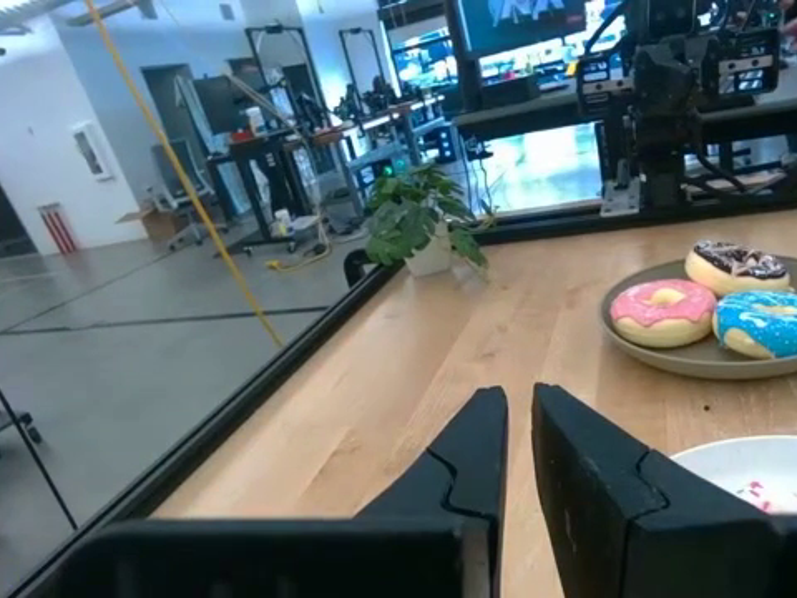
> What lateral offset separates the grey plate near (699, 359) from the gripper's fingertips? Reply in plain English.
16.4 centimetres right, roughly.
> How far should I advance the hand so its fingertips are level with the pink iced donut near (663, 309)? Reply in plain English.
Roughly 30.1 centimetres ahead of the tips.
> How much approach distance remains between the fingertips and the blue donut near (787, 323)? Reply in plain English.
The blue donut near (787, 323) is 23.9 centimetres ahead.
